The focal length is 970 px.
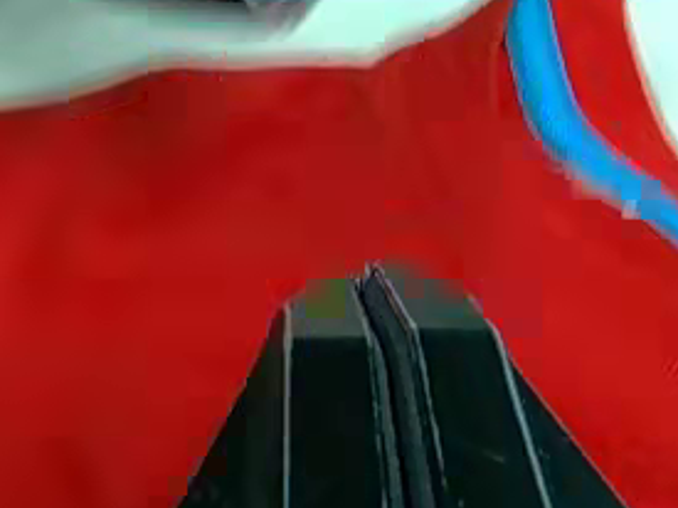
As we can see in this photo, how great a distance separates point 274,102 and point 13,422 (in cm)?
7.2

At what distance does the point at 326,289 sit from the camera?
0.09 m

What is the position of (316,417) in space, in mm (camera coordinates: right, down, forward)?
(-2, 11, 68)

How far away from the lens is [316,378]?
0.07 meters

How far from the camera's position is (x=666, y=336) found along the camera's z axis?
6.14 inches

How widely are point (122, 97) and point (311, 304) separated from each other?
0.336ft

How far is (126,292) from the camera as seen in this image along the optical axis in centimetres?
14.8

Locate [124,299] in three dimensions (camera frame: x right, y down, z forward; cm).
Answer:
(-3.3, 0.7, 14.7)

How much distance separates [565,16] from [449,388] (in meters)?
0.14

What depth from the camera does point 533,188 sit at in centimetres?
16.5

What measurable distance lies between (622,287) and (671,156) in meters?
0.03

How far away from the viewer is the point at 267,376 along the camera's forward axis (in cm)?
7.3

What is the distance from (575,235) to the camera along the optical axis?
162mm

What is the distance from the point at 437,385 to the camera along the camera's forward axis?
0.07 metres

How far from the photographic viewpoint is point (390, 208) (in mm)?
161

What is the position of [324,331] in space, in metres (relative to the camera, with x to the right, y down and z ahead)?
(-0.001, 0.006, 0.076)

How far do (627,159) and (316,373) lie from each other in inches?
4.57

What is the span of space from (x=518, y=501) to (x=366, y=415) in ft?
0.04
